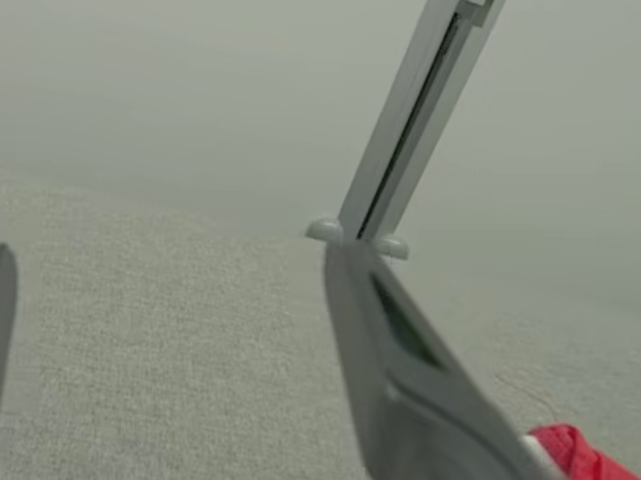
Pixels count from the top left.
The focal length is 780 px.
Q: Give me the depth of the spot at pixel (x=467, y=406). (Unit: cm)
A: About 8.1 centimeters
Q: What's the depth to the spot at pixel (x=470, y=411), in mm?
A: About 80 millimeters
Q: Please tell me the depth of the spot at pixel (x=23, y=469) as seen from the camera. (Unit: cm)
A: About 23.7 centimeters
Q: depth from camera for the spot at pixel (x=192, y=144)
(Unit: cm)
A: About 76.7 centimeters
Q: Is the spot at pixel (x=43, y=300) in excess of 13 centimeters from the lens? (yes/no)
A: Yes
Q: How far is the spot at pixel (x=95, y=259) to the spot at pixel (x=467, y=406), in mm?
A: About 308 millimeters
